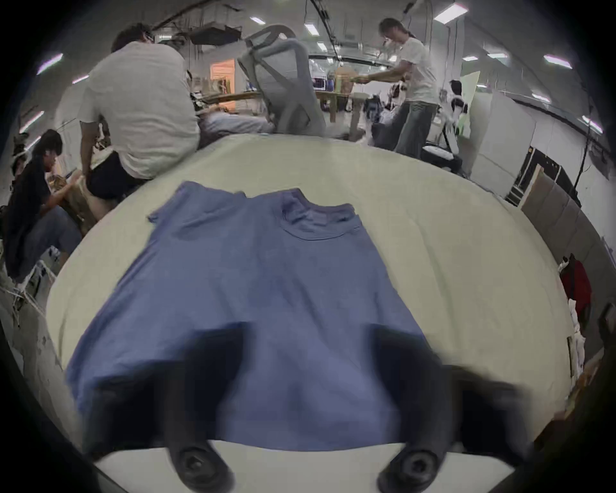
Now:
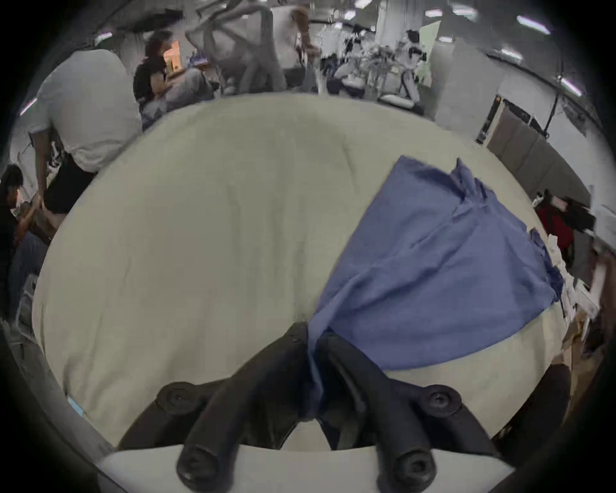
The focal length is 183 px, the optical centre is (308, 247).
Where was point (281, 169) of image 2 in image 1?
[378, 244]
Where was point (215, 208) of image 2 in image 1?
[320, 281]
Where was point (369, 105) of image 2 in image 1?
[428, 164]
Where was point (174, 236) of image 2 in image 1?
[273, 305]
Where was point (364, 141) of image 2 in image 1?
[438, 216]
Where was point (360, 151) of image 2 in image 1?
[437, 228]
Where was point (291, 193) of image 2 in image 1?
[393, 277]
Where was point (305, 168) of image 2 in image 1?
[399, 246]
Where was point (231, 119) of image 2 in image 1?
[305, 160]
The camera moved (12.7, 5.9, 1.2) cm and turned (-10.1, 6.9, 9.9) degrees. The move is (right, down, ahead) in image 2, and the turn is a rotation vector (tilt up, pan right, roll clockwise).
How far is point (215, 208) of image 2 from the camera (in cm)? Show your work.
In image 1: (320, 281)
Lens distortion: too large to triangulate
Estimated depth: about 24.1 cm
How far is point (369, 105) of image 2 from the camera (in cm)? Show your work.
In image 1: (428, 164)
Lens distortion: too large to triangulate
Estimated depth: about 68.2 cm
